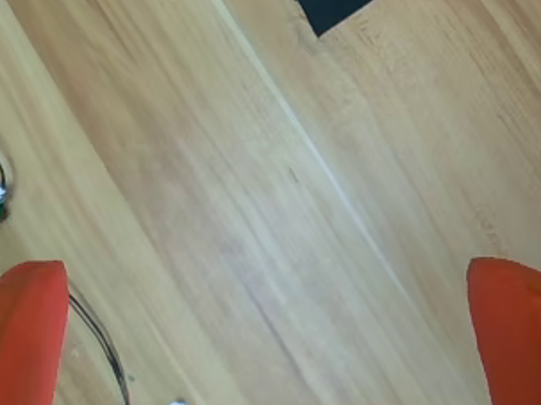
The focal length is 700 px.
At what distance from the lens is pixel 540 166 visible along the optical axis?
30.5cm

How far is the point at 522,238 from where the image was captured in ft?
1.004

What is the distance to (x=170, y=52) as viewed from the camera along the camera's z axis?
33.8cm

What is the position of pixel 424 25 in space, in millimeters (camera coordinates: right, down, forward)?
(67, -77, 315)

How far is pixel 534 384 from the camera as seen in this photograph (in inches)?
4.60

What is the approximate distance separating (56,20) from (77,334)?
0.517 ft

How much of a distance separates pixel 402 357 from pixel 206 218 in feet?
0.366

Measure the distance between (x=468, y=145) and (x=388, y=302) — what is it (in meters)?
0.078

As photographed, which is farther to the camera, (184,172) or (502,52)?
(184,172)

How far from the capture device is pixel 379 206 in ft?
1.043

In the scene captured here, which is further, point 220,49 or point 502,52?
point 220,49

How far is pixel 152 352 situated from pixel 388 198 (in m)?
0.135

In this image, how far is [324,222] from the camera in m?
0.323

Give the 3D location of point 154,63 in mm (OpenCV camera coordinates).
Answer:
(-56, -67, 339)

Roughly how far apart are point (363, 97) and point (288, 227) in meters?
0.068

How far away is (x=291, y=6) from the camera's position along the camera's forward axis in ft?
1.072

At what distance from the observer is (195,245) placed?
1.099ft

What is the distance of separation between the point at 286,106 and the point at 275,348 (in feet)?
0.371

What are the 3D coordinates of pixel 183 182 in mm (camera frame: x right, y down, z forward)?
(-42, -9, 336)

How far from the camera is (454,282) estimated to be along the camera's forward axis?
31.1cm
